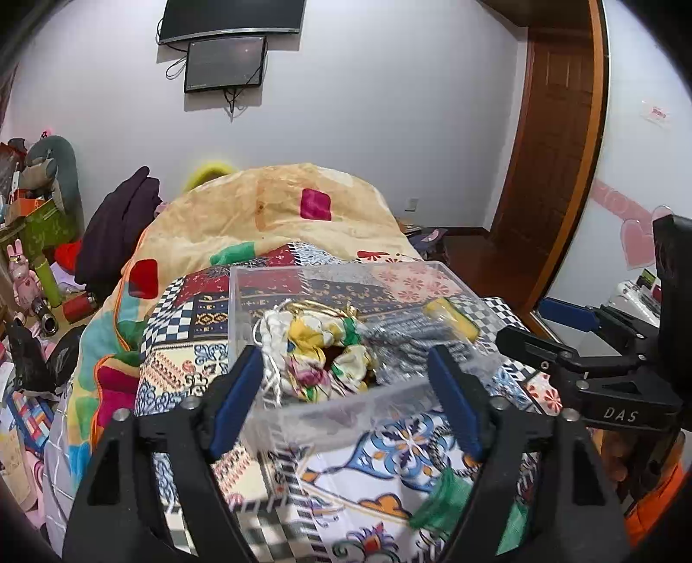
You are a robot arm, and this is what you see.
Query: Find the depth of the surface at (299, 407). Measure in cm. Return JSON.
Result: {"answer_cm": 14.1}
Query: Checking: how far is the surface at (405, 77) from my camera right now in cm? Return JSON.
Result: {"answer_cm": 122.3}
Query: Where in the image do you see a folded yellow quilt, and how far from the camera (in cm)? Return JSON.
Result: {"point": [277, 208], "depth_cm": 62.6}
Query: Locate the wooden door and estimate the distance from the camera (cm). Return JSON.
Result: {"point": [554, 143], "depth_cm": 128.2}
